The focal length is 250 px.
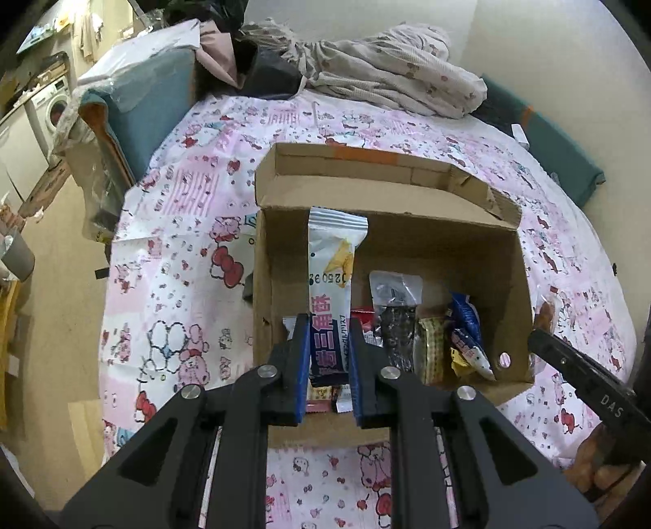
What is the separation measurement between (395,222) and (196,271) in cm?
24.7

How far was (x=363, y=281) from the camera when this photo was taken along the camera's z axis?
28.6 cm

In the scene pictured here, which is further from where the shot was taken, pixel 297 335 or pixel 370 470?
pixel 370 470

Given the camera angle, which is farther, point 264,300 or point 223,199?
point 223,199

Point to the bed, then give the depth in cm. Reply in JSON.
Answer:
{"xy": [183, 244], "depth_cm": 31.2}

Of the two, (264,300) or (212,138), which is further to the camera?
(212,138)

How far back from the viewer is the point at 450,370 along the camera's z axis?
0.26 metres

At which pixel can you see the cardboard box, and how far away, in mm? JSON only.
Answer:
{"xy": [407, 244], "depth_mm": 265}

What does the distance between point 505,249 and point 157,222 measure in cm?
48.9

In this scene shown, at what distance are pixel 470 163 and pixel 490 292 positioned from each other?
455 mm

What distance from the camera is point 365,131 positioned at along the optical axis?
0.57 metres

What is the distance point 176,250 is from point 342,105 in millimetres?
667

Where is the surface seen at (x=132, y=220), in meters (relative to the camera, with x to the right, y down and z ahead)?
(-0.326, -0.067, 0.322)

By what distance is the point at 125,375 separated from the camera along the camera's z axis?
0.21 m

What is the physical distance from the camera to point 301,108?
63.9 centimetres

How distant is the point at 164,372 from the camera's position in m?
0.22

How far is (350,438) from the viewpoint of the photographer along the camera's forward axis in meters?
0.15

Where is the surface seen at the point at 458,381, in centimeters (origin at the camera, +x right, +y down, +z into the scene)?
(16.3, 15.0, 25.3)

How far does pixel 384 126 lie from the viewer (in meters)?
0.61
